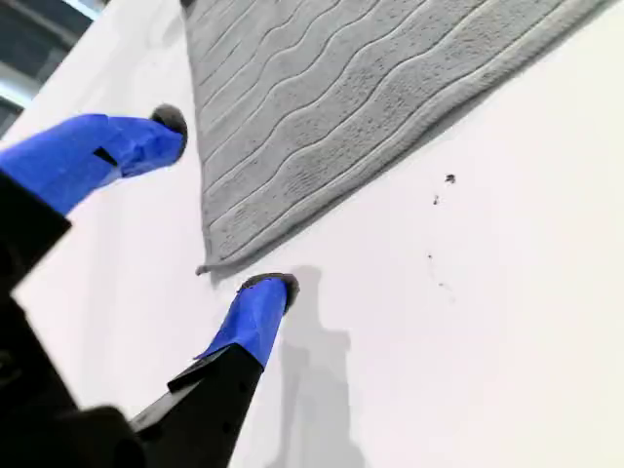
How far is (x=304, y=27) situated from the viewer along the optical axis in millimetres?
307

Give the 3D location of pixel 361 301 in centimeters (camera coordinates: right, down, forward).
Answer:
(1.9, 2.8, 18.1)

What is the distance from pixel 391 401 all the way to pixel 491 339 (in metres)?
0.041

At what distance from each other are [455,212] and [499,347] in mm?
53

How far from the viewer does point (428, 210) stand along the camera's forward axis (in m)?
0.177

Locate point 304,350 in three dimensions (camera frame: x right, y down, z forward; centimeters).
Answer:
(-0.5, 5.1, 19.0)

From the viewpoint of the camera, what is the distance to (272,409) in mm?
189

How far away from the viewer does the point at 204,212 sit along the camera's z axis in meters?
0.297

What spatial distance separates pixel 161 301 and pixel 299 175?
4.94 inches

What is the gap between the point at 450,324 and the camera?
0.501ft

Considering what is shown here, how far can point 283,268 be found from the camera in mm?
220

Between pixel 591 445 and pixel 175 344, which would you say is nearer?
pixel 591 445

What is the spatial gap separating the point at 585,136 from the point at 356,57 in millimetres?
139

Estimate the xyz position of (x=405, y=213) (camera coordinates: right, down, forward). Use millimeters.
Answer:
(38, -9, 185)

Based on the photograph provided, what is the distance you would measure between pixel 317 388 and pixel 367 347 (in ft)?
0.091

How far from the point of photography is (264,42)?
34.6cm

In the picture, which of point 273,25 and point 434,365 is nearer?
point 434,365

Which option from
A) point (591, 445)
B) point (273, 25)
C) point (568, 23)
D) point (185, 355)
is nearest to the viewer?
point (591, 445)

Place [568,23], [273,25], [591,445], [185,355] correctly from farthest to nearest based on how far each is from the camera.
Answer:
1. [273,25]
2. [185,355]
3. [568,23]
4. [591,445]

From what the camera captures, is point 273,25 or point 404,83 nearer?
point 404,83

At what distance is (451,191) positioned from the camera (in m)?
0.174

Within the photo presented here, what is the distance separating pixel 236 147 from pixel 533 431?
243mm

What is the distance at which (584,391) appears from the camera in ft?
0.396
